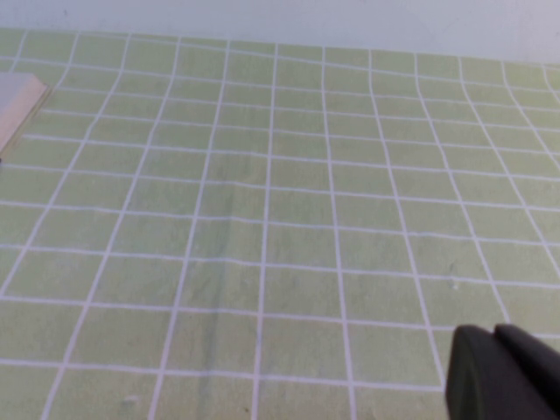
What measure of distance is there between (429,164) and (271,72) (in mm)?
184

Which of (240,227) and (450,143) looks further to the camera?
(450,143)

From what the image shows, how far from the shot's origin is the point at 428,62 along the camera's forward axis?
54.9 centimetres

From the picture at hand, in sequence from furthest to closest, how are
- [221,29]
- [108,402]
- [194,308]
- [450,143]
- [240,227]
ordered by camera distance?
[221,29] → [450,143] → [240,227] → [194,308] → [108,402]

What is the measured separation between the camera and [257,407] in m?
0.259

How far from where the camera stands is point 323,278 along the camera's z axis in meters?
0.324

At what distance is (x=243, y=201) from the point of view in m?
0.372

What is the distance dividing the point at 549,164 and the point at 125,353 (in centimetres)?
36.1

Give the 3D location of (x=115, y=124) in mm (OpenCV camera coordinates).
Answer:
(-131, -78, 431)

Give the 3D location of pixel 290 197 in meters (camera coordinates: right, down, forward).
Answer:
(0.008, -0.017, 0.380)

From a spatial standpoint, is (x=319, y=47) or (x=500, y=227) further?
(x=319, y=47)

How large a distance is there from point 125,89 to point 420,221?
0.281 meters

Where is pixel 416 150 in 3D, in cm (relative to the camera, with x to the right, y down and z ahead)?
(11.3, -5.8, 43.8)

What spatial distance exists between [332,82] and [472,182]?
0.574 feet

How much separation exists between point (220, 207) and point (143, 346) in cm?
11.8

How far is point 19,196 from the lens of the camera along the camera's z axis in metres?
0.357

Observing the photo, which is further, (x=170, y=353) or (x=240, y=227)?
(x=240, y=227)

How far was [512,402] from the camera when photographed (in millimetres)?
83

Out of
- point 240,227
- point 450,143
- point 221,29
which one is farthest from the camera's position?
point 221,29

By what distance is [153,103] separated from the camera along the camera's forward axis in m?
0.461

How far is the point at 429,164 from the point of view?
425 millimetres

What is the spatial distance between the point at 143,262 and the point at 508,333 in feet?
0.817

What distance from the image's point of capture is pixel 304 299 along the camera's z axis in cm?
31.1
